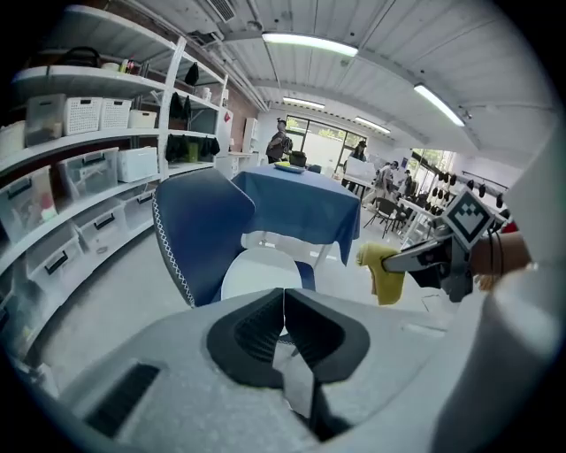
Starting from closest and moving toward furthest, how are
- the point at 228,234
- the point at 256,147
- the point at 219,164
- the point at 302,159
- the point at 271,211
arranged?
the point at 228,234 → the point at 271,211 → the point at 219,164 → the point at 302,159 → the point at 256,147

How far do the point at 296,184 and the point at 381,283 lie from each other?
50.5cm

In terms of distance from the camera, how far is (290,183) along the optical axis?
1.946 ft

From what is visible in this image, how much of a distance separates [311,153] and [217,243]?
17.891 ft

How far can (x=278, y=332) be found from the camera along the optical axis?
3.75 inches

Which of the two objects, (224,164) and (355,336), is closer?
(355,336)

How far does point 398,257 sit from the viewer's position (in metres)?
0.177

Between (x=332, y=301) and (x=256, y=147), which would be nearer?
(x=332, y=301)

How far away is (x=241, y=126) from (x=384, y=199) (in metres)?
4.206

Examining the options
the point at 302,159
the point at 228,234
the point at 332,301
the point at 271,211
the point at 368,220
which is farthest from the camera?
the point at 302,159

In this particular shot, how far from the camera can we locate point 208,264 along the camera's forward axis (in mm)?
372

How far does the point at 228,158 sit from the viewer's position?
2301mm

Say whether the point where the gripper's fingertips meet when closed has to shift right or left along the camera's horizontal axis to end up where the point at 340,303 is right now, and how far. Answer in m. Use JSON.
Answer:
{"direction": "right", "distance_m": 0.029}

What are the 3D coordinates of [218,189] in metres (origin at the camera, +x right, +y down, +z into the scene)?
(-0.212, -0.116, 0.405)

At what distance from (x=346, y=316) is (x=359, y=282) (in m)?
1.379

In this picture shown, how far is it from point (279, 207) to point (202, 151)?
5.615ft

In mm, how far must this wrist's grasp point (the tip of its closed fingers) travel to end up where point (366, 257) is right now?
174

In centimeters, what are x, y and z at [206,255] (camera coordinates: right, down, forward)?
(-22.7, 8.9, 35.7)

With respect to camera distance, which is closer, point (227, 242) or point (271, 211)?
point (227, 242)

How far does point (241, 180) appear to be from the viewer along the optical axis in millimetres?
611

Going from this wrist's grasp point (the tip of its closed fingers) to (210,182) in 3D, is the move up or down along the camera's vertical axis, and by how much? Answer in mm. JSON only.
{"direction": "up", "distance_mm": 182}

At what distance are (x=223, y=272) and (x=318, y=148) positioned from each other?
18.239 ft

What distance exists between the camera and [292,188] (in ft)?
1.978

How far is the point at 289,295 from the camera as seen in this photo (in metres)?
0.094

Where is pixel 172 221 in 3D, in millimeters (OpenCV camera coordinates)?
(-224, -7, 223)

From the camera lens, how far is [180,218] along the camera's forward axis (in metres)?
0.249

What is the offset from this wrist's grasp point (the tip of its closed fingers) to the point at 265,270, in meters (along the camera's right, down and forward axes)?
(-0.083, 0.137, 0.433)
